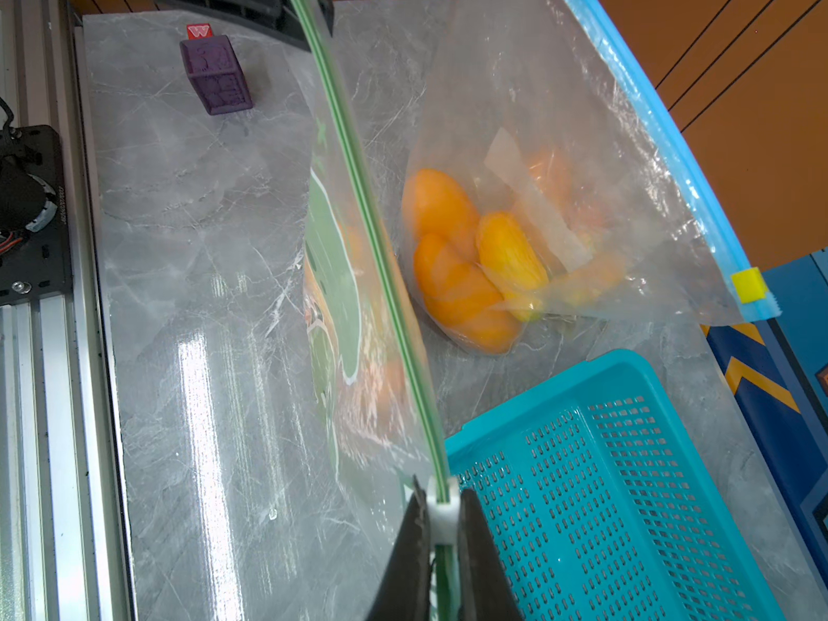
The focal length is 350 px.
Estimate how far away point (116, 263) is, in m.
0.394
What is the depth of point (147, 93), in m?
0.454
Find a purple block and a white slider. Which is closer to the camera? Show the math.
Purple block: pixel (216, 73), depth ≈ 41.8 cm
White slider: pixel (444, 512), depth ≈ 8.3 cm
Compare the depths: 8.3 < 41.8
Answer: white slider
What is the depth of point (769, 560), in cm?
43.1
